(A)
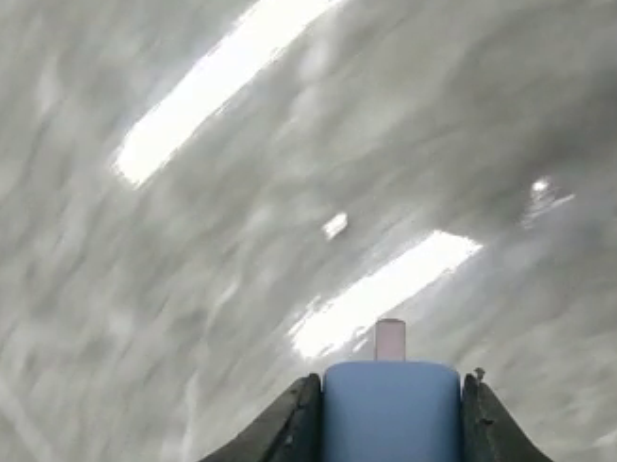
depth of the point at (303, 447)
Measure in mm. 125
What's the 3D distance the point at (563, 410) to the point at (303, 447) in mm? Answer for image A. 118
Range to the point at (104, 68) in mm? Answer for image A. 209
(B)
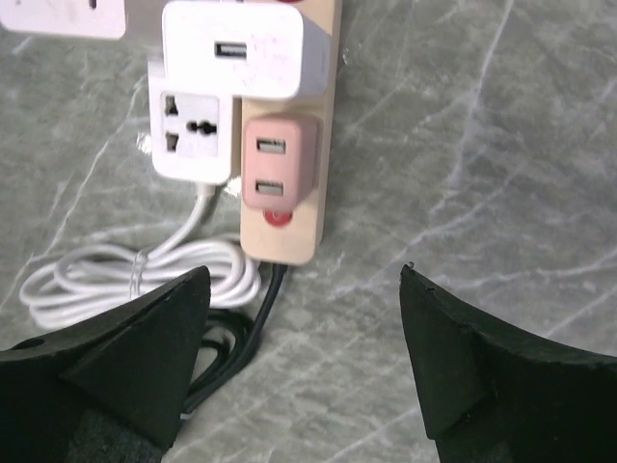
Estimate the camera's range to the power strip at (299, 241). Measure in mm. 221
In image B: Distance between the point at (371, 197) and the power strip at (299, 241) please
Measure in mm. 54
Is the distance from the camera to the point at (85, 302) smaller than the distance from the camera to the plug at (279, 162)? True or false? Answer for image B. false
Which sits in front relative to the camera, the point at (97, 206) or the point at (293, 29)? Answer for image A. point at (293, 29)
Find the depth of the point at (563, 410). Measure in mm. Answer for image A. 212
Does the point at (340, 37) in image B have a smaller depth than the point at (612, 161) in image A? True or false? false
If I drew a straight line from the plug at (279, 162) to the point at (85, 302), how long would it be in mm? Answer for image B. 180
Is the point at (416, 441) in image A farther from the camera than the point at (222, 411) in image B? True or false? false
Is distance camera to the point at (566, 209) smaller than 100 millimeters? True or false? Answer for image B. false
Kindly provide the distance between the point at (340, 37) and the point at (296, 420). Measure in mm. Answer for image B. 280
